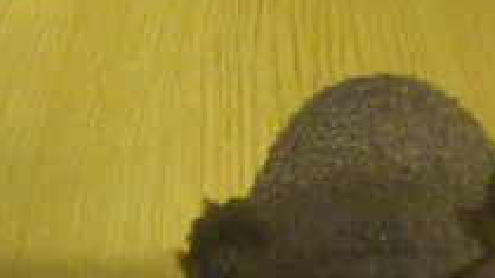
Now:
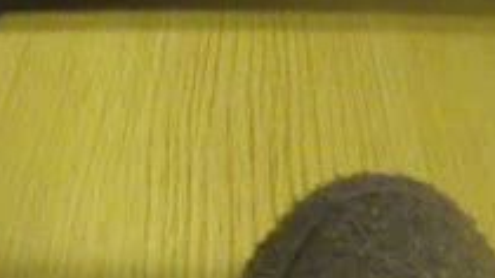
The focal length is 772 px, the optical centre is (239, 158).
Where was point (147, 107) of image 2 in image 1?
[201, 38]
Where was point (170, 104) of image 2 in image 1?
[222, 34]
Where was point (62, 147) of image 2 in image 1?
[125, 78]
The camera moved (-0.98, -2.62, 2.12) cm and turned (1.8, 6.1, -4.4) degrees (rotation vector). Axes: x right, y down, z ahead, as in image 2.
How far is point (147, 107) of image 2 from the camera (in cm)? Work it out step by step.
In image 1: (201, 38)
Lens distortion: too large to triangulate
Depth ≈ 28.4 cm
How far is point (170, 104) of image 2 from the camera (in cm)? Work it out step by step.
In image 1: (222, 34)
Lens distortion: too large to triangulate
Depth ≈ 28.6 cm
